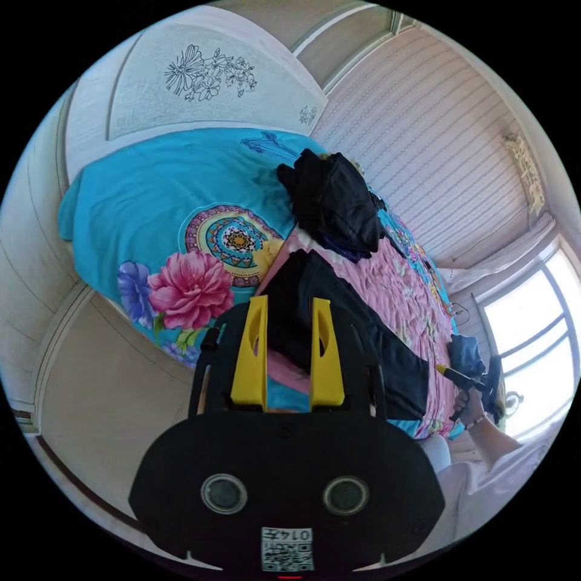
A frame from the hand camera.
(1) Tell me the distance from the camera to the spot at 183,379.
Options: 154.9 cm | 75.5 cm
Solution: 75.5 cm
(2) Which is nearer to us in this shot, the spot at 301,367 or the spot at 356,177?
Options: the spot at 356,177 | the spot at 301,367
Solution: the spot at 301,367
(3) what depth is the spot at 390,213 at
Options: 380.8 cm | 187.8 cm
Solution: 187.8 cm
